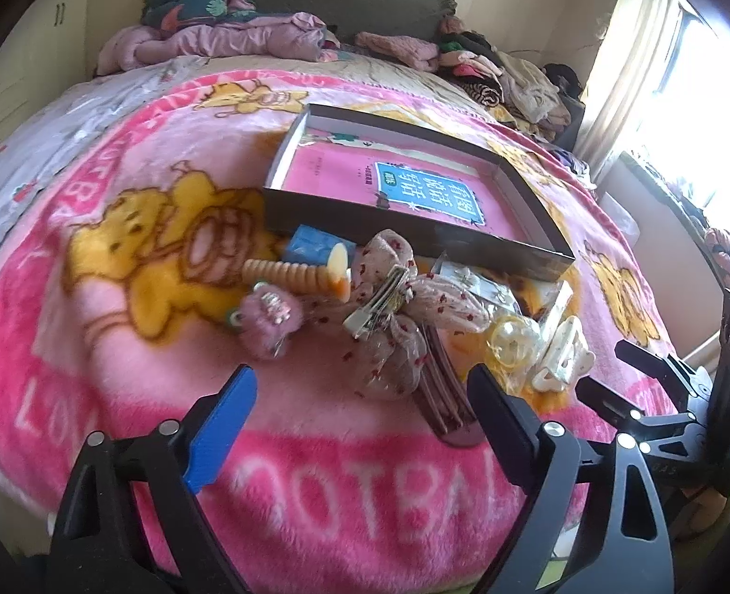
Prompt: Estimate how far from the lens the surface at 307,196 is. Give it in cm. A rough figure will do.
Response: I'd estimate 19 centimeters.

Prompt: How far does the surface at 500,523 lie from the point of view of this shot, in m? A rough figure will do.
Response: 0.13 meters or so.

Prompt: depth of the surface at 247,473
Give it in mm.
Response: About 114 millimeters.

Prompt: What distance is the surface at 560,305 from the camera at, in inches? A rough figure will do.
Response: About 8 inches from the camera.

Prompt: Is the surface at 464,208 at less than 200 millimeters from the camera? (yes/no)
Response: No.

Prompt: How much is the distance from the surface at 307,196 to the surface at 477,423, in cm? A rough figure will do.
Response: It comes to 18 centimeters.

